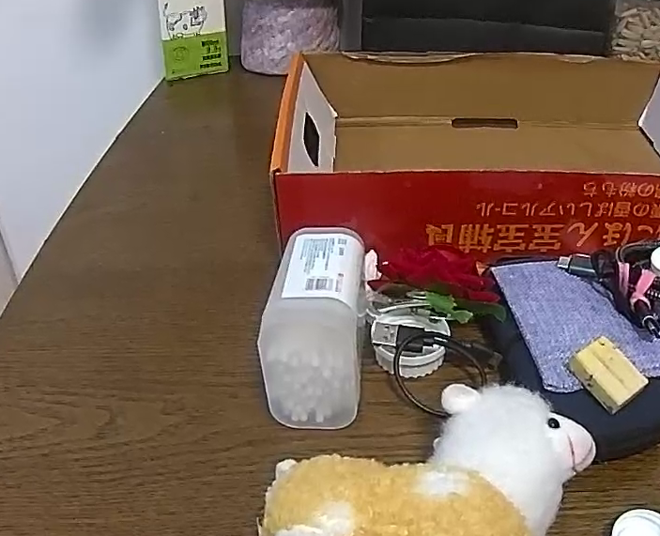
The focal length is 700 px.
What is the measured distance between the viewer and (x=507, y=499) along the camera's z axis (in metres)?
0.236

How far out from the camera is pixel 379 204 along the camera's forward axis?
40.8 centimetres

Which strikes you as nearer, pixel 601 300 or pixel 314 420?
pixel 314 420

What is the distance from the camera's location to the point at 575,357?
0.987 ft

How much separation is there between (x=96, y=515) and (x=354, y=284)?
164 mm

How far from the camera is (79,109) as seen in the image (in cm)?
91.4

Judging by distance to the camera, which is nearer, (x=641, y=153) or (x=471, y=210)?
(x=471, y=210)

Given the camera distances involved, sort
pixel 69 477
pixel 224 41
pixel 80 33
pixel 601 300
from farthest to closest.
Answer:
pixel 80 33, pixel 224 41, pixel 601 300, pixel 69 477

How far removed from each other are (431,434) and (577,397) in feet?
0.240

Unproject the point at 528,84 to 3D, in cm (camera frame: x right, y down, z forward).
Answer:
(16.9, -16.6, 59.2)

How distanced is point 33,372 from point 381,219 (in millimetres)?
226

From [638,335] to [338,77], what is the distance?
36.2 centimetres

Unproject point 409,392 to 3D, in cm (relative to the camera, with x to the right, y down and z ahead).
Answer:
(3.9, 6.2, 34.3)

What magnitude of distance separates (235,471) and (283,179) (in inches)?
6.57

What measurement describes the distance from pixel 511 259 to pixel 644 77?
0.284 meters

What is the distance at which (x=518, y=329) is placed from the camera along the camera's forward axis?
0.343 meters

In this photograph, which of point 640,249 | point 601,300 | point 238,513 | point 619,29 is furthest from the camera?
point 619,29

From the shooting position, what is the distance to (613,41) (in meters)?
0.691

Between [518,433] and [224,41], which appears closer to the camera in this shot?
[518,433]

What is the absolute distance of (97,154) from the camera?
3.121ft

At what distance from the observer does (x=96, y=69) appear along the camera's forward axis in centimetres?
88.0

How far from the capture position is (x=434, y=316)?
0.373 metres

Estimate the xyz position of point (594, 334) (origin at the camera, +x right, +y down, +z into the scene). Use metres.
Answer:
(0.131, 0.032, 0.330)
